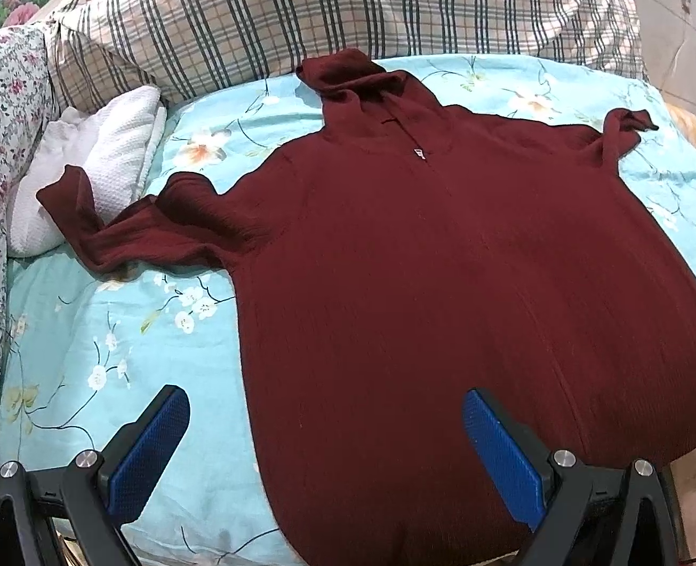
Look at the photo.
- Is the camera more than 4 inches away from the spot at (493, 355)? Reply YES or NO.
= YES
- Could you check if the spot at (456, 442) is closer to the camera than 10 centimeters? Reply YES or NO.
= NO
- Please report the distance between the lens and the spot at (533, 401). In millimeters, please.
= 207
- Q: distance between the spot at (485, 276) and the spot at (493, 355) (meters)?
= 0.078
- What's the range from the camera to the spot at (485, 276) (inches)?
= 11.1
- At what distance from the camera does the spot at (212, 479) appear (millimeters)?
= 195
